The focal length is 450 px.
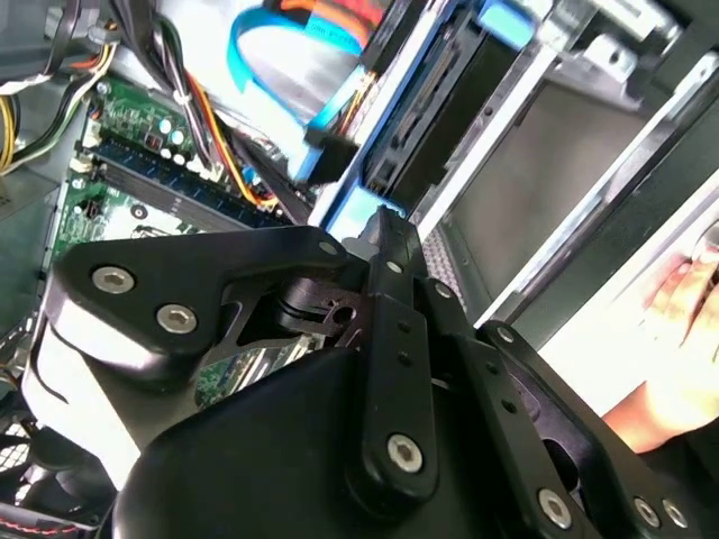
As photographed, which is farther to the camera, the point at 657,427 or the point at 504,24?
the point at 657,427

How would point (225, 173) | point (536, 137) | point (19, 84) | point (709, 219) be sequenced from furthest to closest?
point (709, 219), point (225, 173), point (536, 137), point (19, 84)

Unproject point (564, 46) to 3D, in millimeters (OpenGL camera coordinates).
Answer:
(66, 71, -142)

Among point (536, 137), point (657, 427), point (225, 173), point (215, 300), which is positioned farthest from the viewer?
point (657, 427)

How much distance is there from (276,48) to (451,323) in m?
0.244

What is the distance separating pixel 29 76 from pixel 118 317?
21.5 cm

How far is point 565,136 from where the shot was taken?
8.65 inches

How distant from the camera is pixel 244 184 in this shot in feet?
0.872

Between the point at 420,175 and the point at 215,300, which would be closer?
the point at 215,300

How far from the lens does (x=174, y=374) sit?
69 millimetres

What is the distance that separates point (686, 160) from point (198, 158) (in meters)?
0.255

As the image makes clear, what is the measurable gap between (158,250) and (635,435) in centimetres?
53.9

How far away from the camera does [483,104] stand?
154mm

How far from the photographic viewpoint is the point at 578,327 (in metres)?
0.392

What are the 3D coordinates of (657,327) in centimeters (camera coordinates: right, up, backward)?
(25.0, -5.1, -36.8)

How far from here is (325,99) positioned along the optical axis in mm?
297

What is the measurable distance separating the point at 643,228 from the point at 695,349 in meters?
0.264

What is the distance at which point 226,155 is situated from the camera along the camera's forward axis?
0.248m

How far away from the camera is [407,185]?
0.551 feet

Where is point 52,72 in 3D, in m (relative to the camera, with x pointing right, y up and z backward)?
(-0.151, 0.096, -0.218)

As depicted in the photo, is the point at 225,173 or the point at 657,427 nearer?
the point at 225,173

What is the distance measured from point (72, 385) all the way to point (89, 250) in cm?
2.3

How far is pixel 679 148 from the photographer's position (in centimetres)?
13.9
